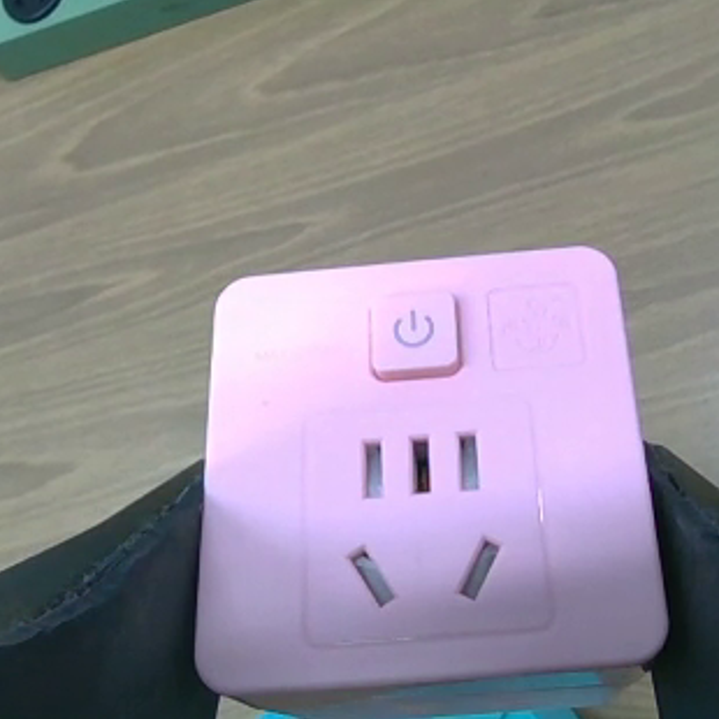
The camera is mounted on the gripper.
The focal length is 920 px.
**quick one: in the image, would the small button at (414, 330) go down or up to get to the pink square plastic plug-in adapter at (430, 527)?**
down

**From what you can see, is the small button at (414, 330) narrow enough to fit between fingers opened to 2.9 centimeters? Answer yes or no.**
yes

